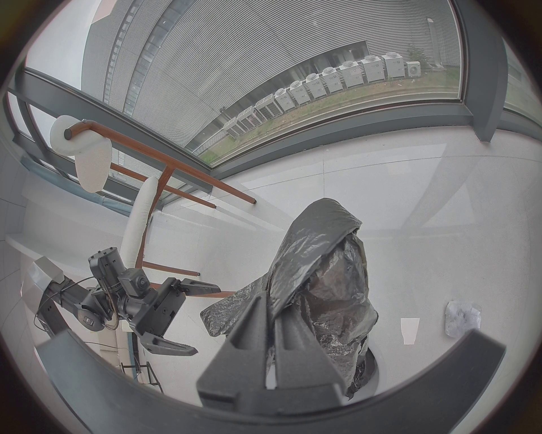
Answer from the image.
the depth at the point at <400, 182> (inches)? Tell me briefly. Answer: The z-distance from the camera to the point at <400, 182> is 12.8 inches.
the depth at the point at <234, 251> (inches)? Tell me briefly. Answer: The z-distance from the camera to the point at <234, 251> is 25.9 inches.
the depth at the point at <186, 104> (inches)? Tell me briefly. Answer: The z-distance from the camera to the point at <186, 104> is 18.9 inches.
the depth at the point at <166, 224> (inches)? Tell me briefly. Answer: The z-distance from the camera to the point at <166, 224> is 57.1 inches.
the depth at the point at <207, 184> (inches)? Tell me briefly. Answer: The z-distance from the camera to the point at <207, 184> is 37.0 inches.
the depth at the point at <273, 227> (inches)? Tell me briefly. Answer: The z-distance from the camera to the point at <273, 227> is 22.0 inches.
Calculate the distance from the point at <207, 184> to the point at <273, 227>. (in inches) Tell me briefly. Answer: The 3D distance between the point at <207, 184> and the point at <273, 227> comes to 25.4 inches.
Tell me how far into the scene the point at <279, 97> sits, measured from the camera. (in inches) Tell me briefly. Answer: The depth of the point at <279, 97> is 17.2 inches.
